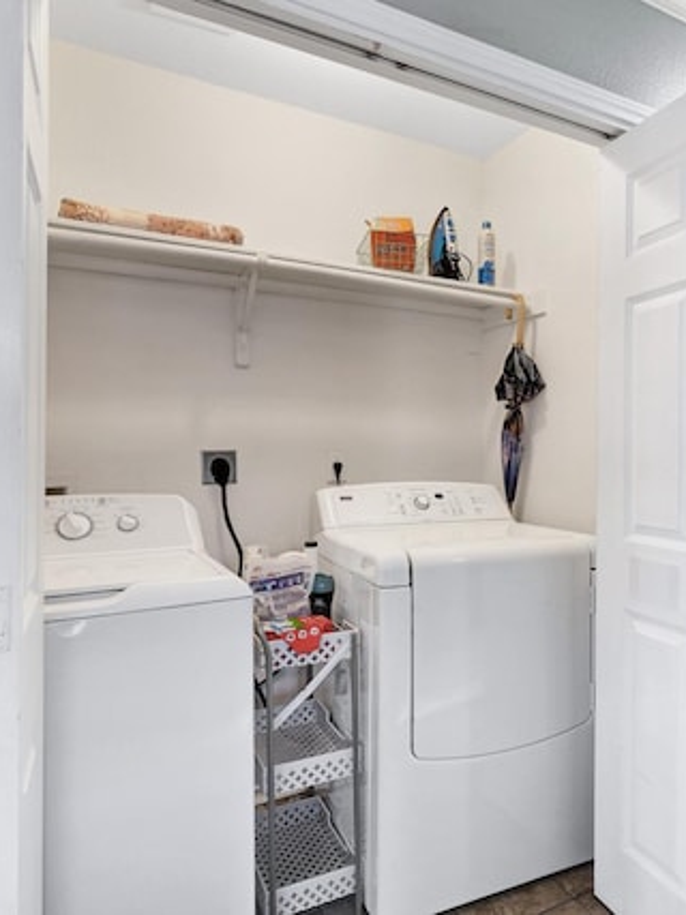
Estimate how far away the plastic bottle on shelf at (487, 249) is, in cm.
238.3
